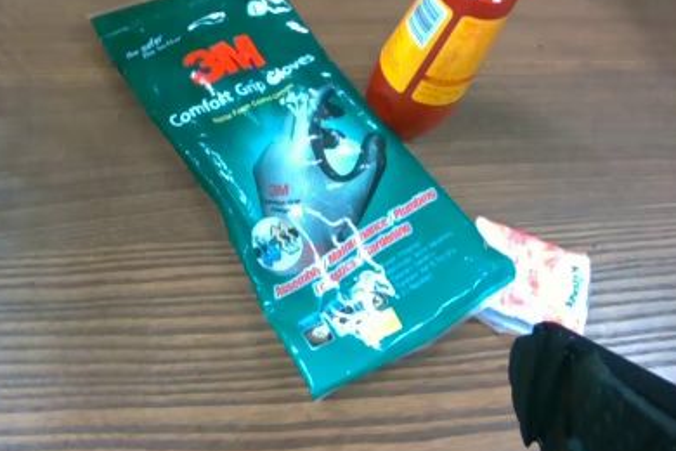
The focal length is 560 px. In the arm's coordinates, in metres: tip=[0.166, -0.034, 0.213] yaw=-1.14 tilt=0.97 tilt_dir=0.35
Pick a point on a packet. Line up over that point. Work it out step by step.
Packet: at (373, 269)
Going straight down, the gripper lands at: (204, 428)
Gap right in the picture ≈ 0.090 m
Gap up in the picture ≈ 0.081 m
Picture right, in the arm's axes = (cos(yaw), sin(yaw)) = (cos(-1.14), sin(-1.14)) = (0.418, -0.909)
Picture up, in the arm's axes = (-sin(yaw), cos(yaw)) = (0.909, 0.418)
Move = gap right * picture right + gap up * picture up = 0.090 * (0.418, -0.909) + 0.081 * (0.909, 0.418) = (0.111, -0.048) m
Target = tip + move = (0.166, -0.034) + (0.111, -0.048) = (0.277, -0.082) m
Length of the move = sqrt(0.111^2 + (-0.048)^2) = 0.121 m
Lined up already (within 0.02 m)? 0.121 >= 0.02, so no
